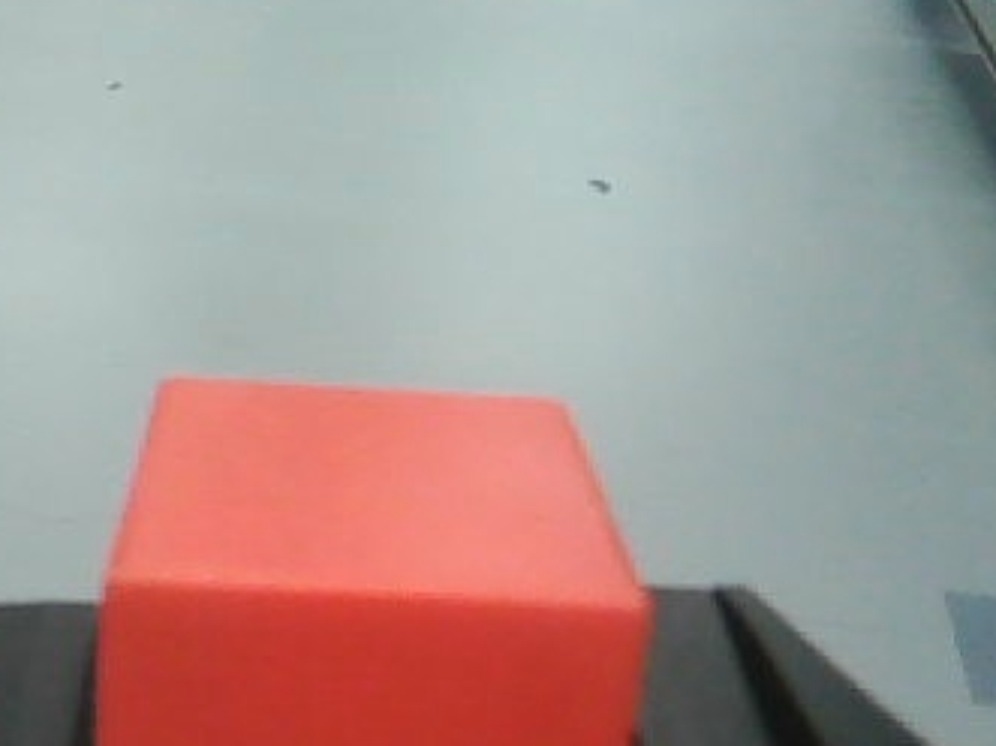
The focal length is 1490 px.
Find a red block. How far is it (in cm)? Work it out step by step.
Location: (380, 612)
Edges: (100, 695), (632, 725)
Size in pixels = √((632 - 100)² + (725 - 695)²) = 533 px
Real size ≈ 3.5 cm
Depth = focal length × real size / size in pixels = 1490 × 3.5 / 533 = 9.8 cm
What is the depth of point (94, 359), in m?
1.677
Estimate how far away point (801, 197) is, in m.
1.960
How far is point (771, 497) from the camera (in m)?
1.512
